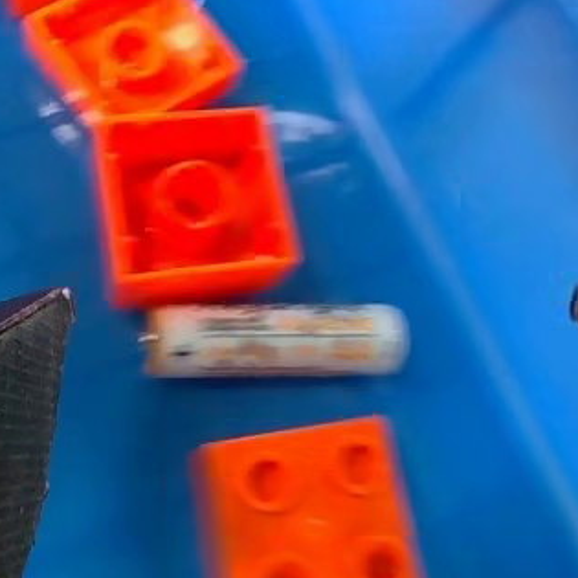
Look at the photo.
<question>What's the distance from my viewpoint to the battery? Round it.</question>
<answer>around 0.13 meters</answer>
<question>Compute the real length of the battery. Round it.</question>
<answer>around 0.05 meters</answer>
